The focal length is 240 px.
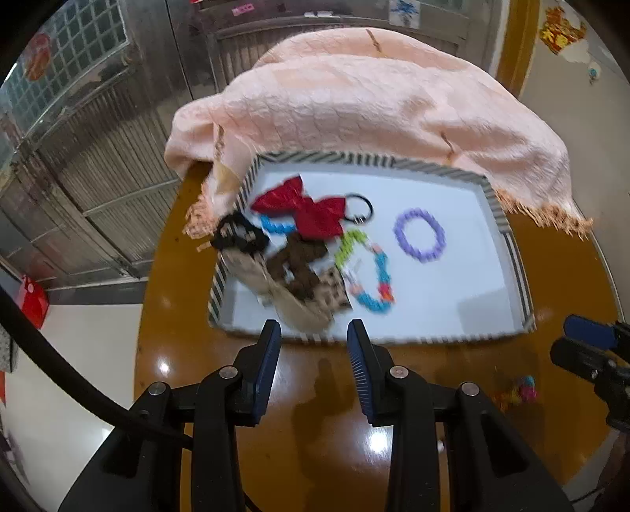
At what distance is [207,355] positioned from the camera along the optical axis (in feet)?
0.690

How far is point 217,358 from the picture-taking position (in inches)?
8.23

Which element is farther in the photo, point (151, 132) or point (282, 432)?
point (151, 132)

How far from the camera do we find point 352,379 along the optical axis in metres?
0.197

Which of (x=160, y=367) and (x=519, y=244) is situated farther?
(x=519, y=244)

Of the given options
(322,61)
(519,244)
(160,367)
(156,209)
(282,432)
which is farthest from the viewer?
(156,209)

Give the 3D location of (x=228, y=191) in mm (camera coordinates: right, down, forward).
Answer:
(-105, -88, 270)

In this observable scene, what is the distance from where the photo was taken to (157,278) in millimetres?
255

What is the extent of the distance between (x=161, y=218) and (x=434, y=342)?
1002 millimetres

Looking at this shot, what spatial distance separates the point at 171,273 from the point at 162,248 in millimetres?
48

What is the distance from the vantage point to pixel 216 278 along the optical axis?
8.19 inches

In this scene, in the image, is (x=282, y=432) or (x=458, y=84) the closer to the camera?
(x=282, y=432)

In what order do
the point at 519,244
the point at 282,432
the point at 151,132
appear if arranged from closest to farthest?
the point at 282,432
the point at 519,244
the point at 151,132

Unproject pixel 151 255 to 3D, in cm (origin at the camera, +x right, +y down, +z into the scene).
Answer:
(-84.1, -4.8, 103.4)

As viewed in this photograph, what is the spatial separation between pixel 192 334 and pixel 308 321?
12.8cm

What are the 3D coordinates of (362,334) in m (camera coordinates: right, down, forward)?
(0.021, 0.031, 0.104)

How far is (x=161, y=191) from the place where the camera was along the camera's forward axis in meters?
0.710

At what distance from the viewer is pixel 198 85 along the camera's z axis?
0.426 meters

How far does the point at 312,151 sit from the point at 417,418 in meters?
0.300

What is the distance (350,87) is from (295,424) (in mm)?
387

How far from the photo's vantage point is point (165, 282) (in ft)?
0.825

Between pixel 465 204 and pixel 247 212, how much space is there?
29.3 cm

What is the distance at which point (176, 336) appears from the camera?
0.220 meters
